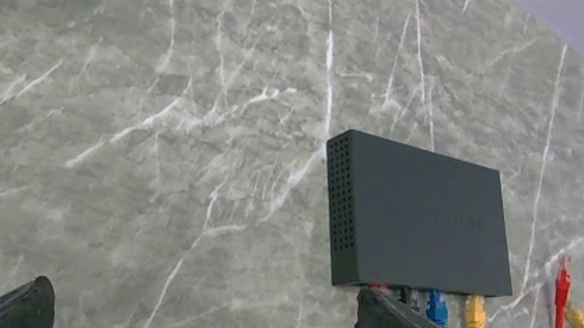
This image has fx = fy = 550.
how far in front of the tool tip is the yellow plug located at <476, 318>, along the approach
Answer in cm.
Close to 13 cm.
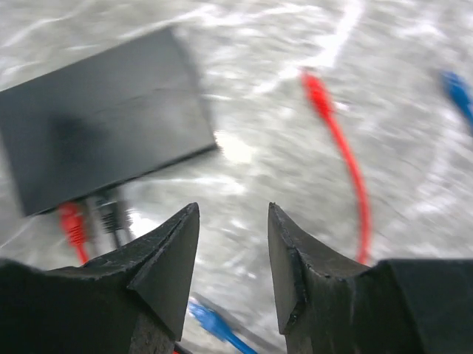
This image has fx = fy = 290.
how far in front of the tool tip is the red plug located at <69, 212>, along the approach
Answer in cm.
Close to 4 cm.
